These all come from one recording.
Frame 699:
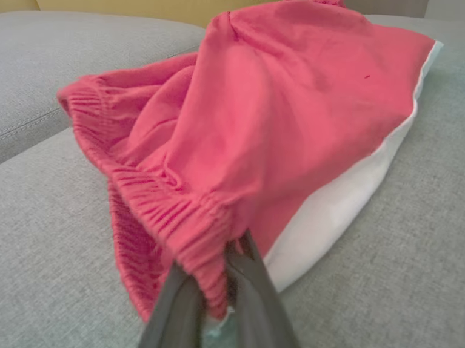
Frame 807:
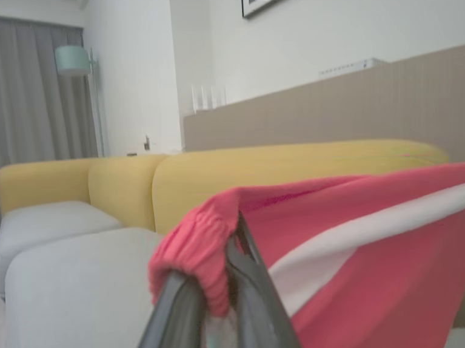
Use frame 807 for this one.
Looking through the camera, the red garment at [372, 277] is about 5.8 in away.
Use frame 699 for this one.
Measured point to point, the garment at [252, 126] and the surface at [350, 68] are 4.8 in apart.
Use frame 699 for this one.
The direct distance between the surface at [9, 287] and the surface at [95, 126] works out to 3.4 in.
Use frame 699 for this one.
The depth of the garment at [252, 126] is 5.2 in.
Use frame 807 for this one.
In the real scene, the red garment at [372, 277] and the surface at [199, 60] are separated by 70.1 in, point to point.
